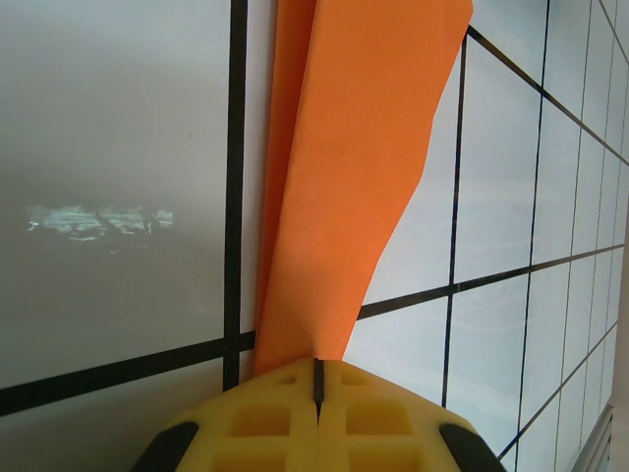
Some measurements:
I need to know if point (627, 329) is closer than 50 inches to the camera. yes
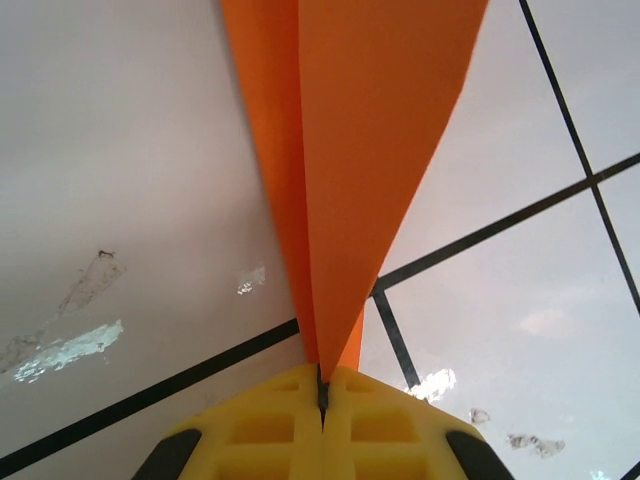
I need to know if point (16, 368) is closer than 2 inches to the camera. no
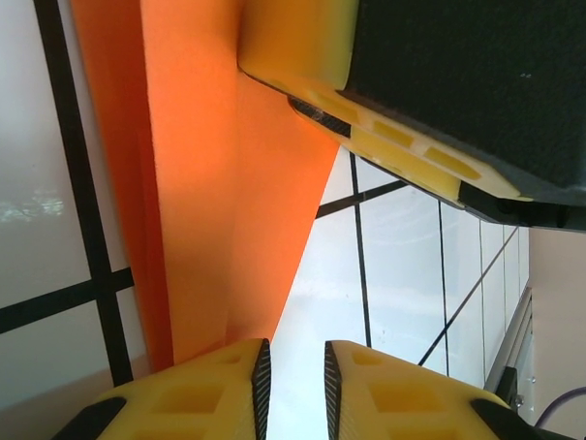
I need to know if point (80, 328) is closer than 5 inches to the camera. yes
